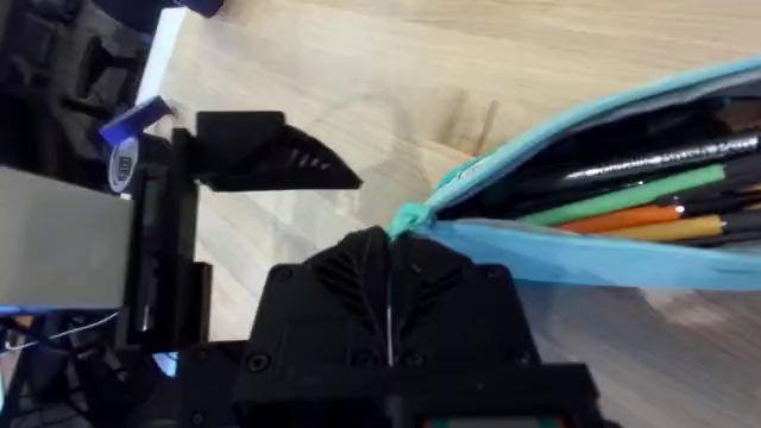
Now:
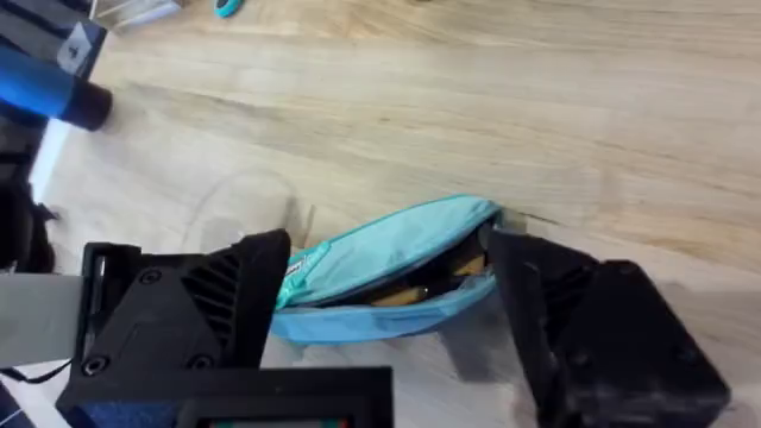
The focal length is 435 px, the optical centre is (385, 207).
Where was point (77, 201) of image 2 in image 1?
[194, 95]
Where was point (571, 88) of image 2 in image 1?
out of view
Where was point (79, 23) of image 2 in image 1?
out of view
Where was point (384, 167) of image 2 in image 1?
[616, 45]
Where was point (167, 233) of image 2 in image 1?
hidden
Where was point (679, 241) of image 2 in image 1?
out of view
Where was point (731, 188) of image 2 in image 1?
out of view
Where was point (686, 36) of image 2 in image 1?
out of view
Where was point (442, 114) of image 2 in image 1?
out of view
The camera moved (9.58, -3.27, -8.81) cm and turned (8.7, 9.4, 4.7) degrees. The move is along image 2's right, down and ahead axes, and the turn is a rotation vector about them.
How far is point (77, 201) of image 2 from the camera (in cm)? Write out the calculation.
Match in image 1: (194, 95)
Lens distortion: small
Without the rotation = (194, 95) rotated by (-8.7, -9.4, -4.7) degrees = (101, 176)
Shift in y = 176 - 201 = -25 px
Pixels from centre = 176 - 207 = -31 px
Depth = (focal length · move down - pixels from centre · move ahead) / shift = (435 · (-3.27) - (-31) · (-8.81)) / (-25) = (-1422.45 - 273.11) / (-25) = -1695.56 / (-25) = 67.8 cm
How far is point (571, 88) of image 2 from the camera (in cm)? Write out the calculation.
Match in image 1: out of view, so can't triangulate
Depth by eye ≈ 33.8 cm
